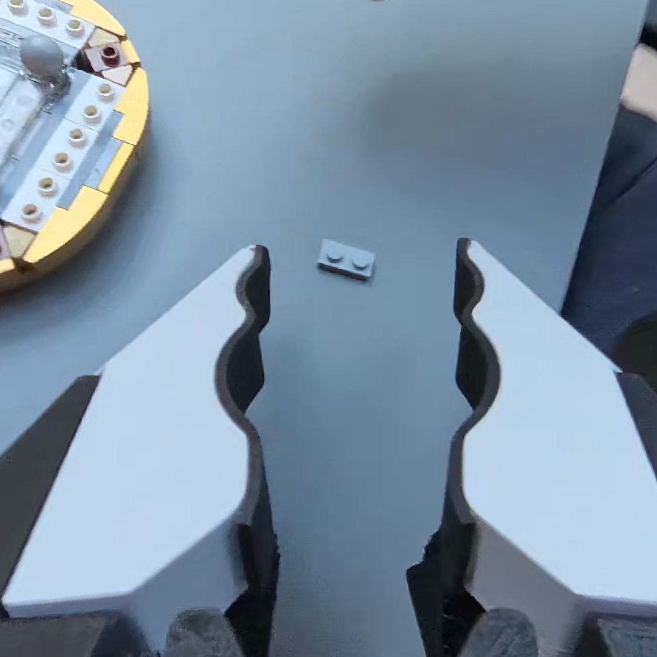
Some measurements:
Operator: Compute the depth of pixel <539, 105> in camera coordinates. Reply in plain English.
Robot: 21.3cm or so.
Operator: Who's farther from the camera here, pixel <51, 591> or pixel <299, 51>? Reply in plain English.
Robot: pixel <299, 51>
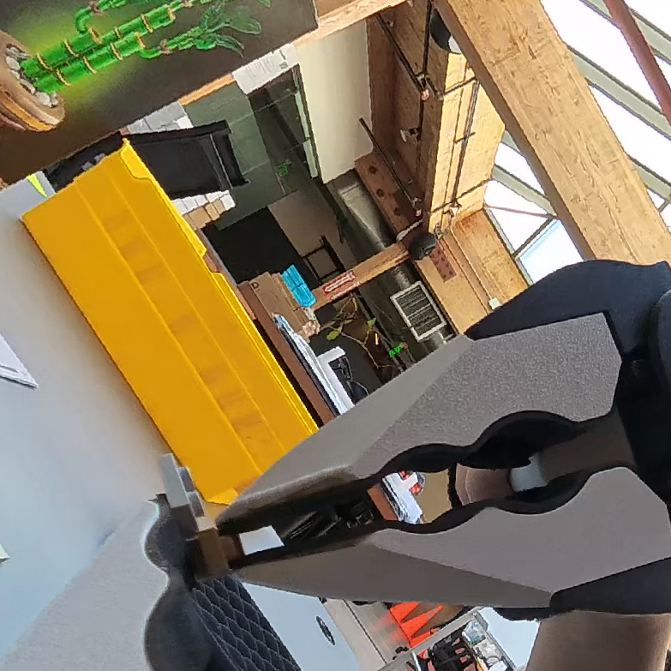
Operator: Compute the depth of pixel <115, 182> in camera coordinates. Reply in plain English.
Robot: 66.6cm or so.
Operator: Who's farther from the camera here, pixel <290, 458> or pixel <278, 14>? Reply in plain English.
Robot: pixel <278, 14>
